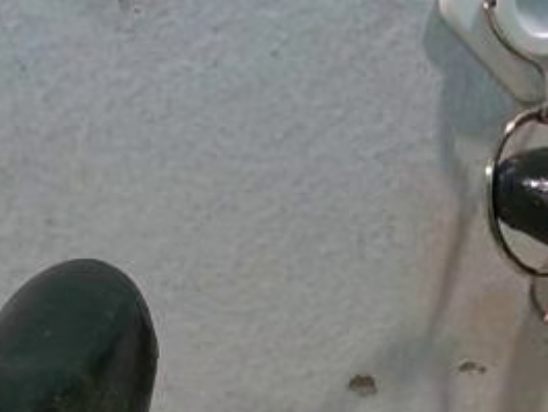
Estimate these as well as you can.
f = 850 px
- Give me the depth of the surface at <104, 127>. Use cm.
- It's 19.9 cm away.
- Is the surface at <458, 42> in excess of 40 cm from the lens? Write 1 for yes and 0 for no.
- 0
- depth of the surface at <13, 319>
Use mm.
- The camera is 86 mm from the surface at <13, 319>.
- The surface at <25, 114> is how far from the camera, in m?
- I'd estimate 0.194 m.
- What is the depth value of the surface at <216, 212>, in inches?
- I'd estimate 8.3 in.
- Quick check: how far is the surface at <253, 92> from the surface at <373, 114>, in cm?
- 3.1 cm or so.
